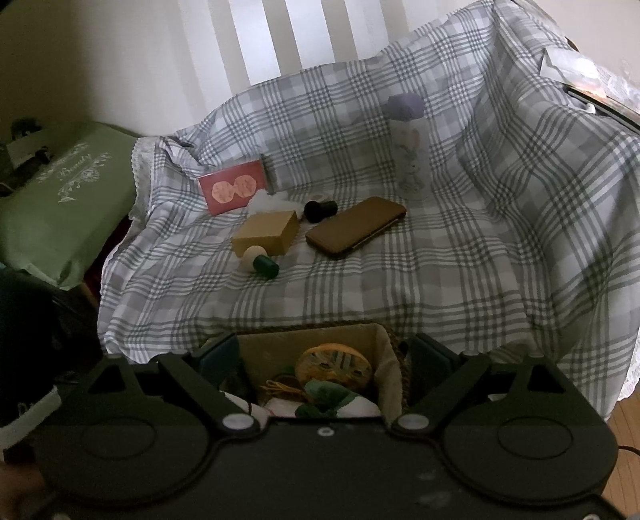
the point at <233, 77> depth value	0.590 metres
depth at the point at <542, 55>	0.287 metres
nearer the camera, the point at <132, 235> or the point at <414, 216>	the point at <414, 216>
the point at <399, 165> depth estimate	0.494 metres
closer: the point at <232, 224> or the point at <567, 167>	the point at <567, 167>
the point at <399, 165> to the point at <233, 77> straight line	0.452 metres
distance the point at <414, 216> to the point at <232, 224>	0.346 metres
